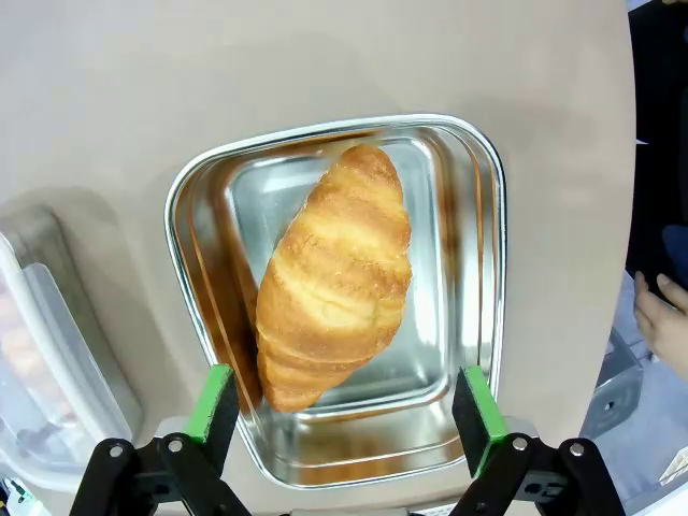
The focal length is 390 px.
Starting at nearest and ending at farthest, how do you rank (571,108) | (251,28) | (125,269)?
(251,28)
(571,108)
(125,269)

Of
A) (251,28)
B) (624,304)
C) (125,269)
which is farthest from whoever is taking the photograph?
(624,304)

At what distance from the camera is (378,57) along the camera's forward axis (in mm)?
163

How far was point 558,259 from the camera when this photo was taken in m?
0.209

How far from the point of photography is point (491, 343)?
0.169 m

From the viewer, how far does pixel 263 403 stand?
0.200 meters

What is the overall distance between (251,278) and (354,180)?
3.16 inches

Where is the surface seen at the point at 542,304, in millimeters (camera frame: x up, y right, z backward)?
(-24, 123, -221)

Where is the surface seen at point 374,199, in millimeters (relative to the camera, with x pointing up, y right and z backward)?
(27, 12, -157)

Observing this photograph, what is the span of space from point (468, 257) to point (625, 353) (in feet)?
3.695

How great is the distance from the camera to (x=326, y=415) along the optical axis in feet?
0.762

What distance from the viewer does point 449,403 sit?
0.222 metres

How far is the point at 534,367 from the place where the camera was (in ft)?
0.789

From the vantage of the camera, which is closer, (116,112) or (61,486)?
(116,112)

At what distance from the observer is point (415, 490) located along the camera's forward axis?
0.939 ft

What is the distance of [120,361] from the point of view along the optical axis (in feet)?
0.723

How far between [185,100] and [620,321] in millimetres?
1707

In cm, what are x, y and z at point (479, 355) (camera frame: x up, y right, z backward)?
(-4.5, 6.7, -18.2)

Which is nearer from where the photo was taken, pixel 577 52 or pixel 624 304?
pixel 577 52

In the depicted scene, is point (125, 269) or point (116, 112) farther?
point (125, 269)

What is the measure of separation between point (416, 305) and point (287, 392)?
0.085 metres

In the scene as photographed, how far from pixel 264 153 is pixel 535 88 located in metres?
0.141

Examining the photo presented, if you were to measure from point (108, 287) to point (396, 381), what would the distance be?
184mm
